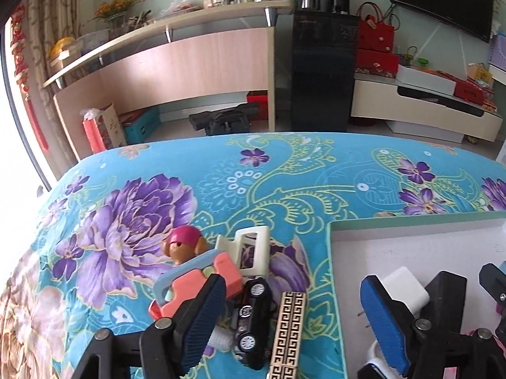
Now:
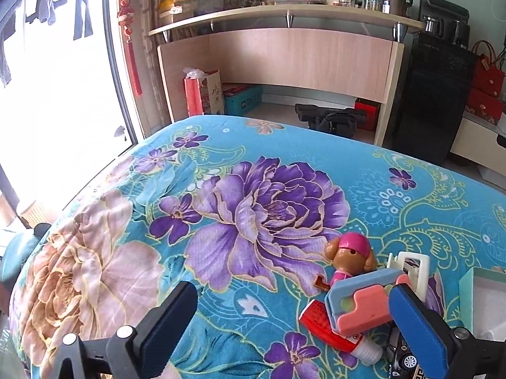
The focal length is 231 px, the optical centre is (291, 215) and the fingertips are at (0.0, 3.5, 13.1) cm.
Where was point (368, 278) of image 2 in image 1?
[186, 265]
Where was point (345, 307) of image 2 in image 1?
[168, 297]
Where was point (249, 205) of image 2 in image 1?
[115, 228]
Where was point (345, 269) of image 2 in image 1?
[179, 262]
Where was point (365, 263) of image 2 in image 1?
[194, 252]
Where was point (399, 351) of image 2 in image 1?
[238, 333]
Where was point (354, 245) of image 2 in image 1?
[180, 238]
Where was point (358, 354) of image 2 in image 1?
[210, 341]
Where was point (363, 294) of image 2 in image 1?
[180, 282]
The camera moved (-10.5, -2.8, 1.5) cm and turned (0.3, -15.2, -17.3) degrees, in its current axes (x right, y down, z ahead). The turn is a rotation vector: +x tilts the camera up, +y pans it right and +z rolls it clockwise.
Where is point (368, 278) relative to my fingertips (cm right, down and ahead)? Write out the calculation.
Match in image 1: (186, 265)
Lens distortion: too large to triangulate
Depth by eye ≈ 16.5 cm
Right of the camera ≈ 5.9 cm
Down from the camera ≈ 4.8 cm
Offset = (right, down, depth) - fingertips = (5.9, 4.8, 16.5) - (0.0, 3.5, 13.1) = (5.9, 1.3, 3.4) cm
Between the fingers? no
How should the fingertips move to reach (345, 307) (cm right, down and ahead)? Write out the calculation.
Match in image 1: (168, 297)
Lens distortion: too large to triangulate
Depth by eye ≈ 15.2 cm
Right of the camera ≈ 3.9 cm
Down from the camera ≈ 6.5 cm
Offset = (right, down, depth) - fingertips = (3.9, 6.5, 15.2) - (0.0, 3.5, 13.1) = (3.9, 3.0, 2.1) cm
Between the fingers? no
